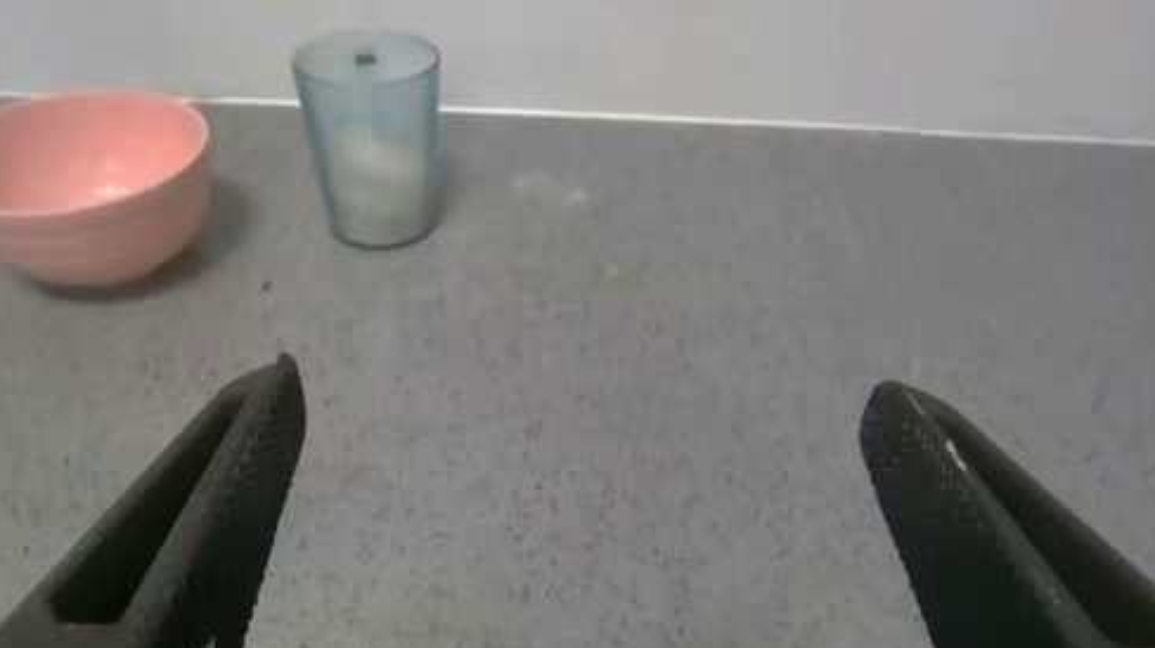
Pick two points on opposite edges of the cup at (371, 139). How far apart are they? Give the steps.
Real size ≈ 7.6 cm
Endpoints: (307, 140), (438, 138)
Size in pixels = √((438 - 307)² + (140 - 138)²) = 131 px
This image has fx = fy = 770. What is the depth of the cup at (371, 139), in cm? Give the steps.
Depth = focal length × real size / size in pixels = 770 × 7.6 / 131 = 44.7 cm
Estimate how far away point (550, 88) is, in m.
0.629
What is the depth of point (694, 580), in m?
0.323
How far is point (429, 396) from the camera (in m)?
0.397
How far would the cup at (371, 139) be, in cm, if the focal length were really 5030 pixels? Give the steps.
Depth = focal length × real size / size in pixels = 5030 × 7.6 / 131 = 291.8 cm
